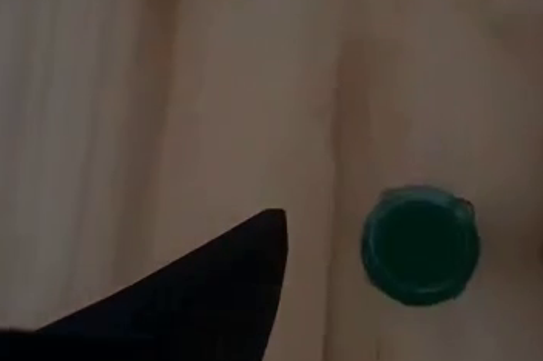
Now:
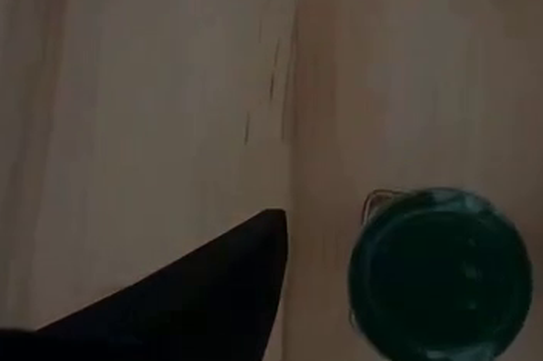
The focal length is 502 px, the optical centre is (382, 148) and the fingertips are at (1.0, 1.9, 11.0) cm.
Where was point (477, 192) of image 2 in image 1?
[467, 192]
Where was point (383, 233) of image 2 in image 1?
[378, 220]
